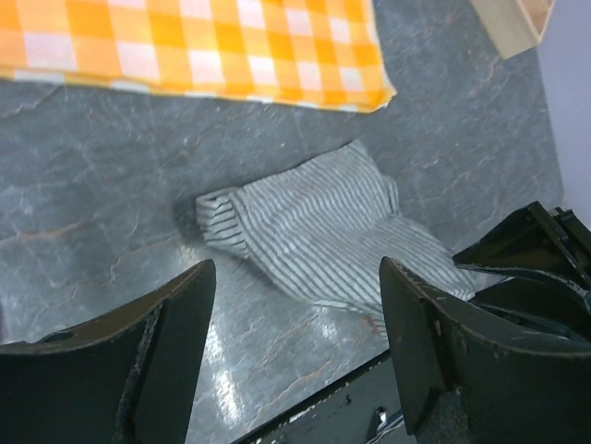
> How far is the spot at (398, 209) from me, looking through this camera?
387 millimeters
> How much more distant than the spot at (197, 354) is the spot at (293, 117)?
203 millimeters
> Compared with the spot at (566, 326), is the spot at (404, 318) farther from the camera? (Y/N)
N
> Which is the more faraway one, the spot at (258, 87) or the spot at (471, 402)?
the spot at (258, 87)
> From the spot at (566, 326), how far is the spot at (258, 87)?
324 millimeters
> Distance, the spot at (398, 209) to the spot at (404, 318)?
286 millimeters
